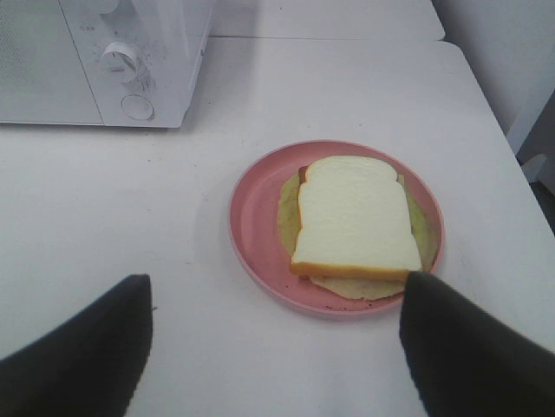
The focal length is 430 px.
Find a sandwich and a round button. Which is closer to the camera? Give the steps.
Sandwich: at (355, 232), depth ≈ 38.5 cm
Round button: at (137, 108), depth ≈ 50.2 cm
Depths: 38.5 < 50.2
Answer: sandwich
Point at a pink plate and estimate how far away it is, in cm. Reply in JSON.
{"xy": [263, 255], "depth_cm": 41.7}
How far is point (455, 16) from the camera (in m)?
0.751
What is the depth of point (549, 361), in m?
0.076
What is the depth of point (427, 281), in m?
0.109
